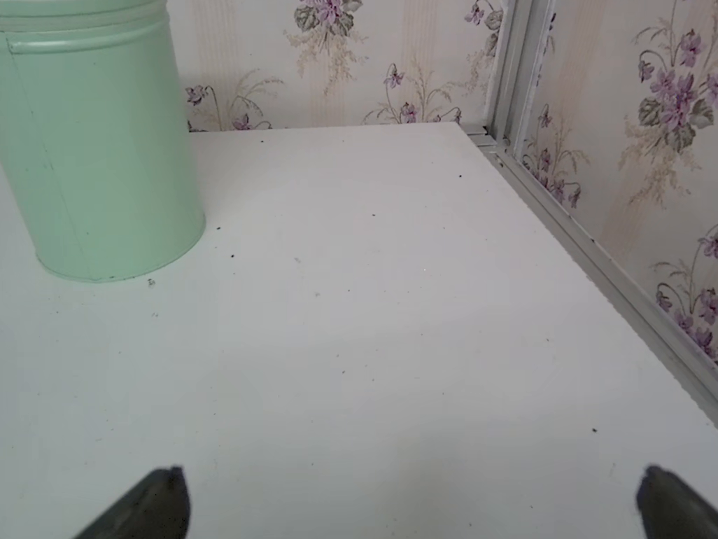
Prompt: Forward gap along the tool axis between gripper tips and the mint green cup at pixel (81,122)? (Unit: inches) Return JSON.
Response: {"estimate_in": 7.2}

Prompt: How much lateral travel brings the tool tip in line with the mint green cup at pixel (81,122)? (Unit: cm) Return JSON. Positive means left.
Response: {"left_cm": 16.9}

